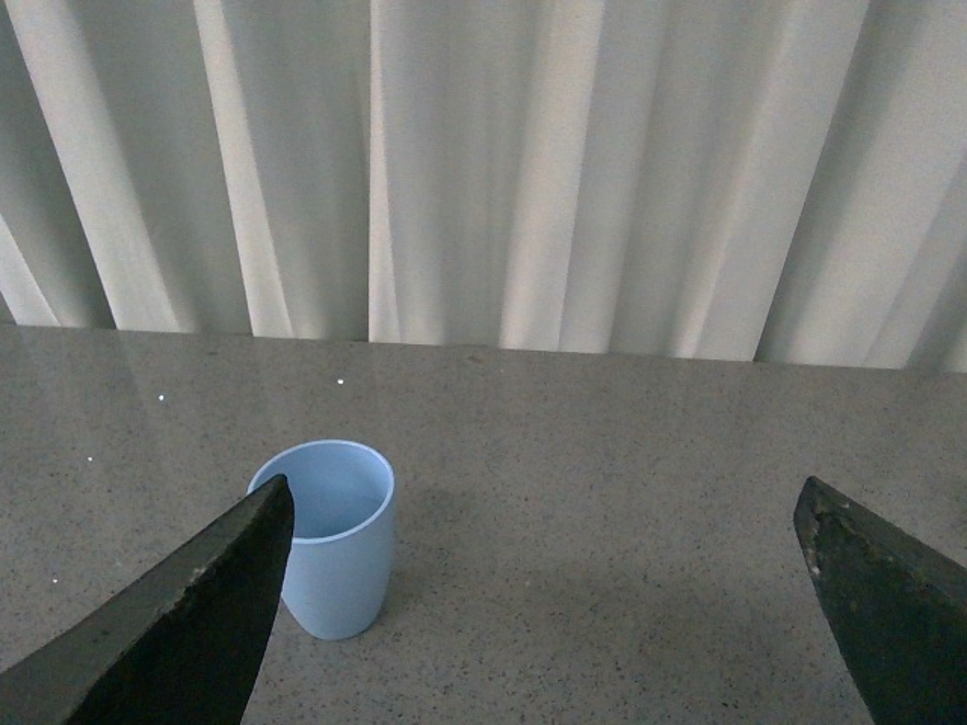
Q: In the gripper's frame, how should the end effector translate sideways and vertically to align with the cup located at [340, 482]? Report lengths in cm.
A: 9.7cm to the left, 18.0cm down
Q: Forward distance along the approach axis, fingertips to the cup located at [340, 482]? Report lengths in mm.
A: 215mm
